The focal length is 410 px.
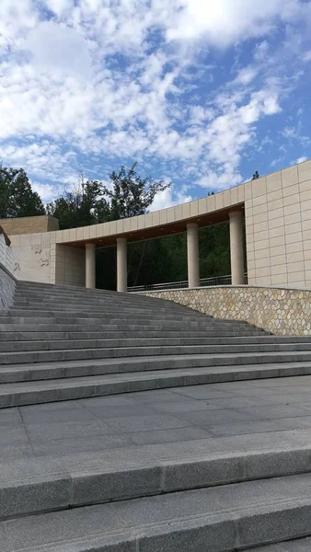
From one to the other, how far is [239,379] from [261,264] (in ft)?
39.2

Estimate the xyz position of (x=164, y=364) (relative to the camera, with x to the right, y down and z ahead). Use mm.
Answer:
(151, 1529, 7125)

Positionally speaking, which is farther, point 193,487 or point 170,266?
point 170,266

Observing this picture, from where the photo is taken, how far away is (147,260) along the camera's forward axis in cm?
3553

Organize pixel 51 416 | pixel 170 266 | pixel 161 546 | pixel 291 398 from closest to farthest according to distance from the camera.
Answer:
pixel 161 546 < pixel 51 416 < pixel 291 398 < pixel 170 266

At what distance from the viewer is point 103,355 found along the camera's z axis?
7.58 metres

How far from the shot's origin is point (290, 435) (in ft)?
11.2

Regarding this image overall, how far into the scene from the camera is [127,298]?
17.2 meters

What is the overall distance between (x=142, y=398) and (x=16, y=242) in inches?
995

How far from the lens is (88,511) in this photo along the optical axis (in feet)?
7.87

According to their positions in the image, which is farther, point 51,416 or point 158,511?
point 51,416

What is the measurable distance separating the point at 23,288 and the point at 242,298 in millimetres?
8540

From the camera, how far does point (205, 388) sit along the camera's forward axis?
5996 millimetres

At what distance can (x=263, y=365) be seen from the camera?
25.6 feet

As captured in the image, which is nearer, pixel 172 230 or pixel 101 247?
pixel 172 230

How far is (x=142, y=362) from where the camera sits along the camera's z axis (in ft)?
22.6

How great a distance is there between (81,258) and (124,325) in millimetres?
21263

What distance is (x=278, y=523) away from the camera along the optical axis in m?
2.36

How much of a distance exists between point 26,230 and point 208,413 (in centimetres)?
2741

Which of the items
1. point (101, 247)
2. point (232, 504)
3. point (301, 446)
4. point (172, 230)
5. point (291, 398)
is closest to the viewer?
point (232, 504)

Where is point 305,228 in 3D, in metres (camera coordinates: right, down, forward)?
(5.84, -1.84, 16.05)

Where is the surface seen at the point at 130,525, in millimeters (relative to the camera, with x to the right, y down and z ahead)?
(-135, 1330, 2203)

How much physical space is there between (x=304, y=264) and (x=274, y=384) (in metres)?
10.6
